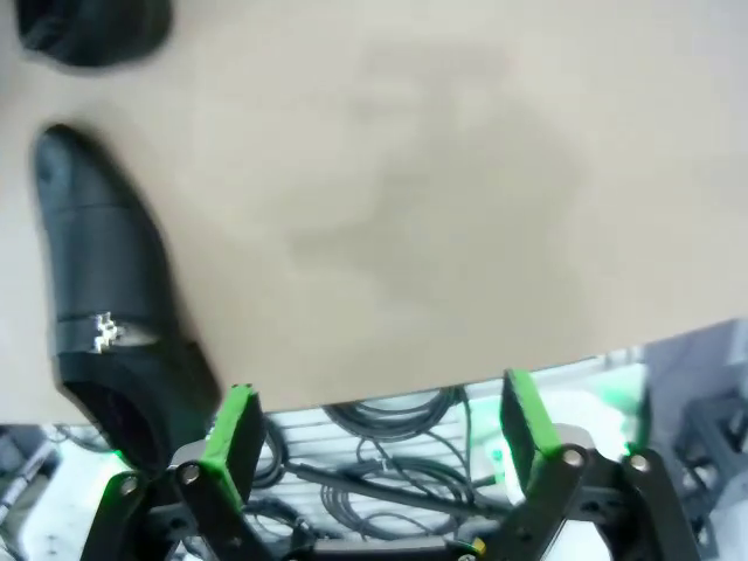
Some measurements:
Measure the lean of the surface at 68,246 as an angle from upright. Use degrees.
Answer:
about 64 deg
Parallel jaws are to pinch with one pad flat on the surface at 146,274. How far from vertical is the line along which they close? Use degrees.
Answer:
about 73 deg
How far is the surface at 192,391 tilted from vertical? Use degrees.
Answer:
about 4 deg
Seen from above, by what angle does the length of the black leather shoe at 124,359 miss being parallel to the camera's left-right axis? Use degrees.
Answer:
about 79 deg
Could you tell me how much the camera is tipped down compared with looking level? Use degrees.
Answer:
about 64 deg
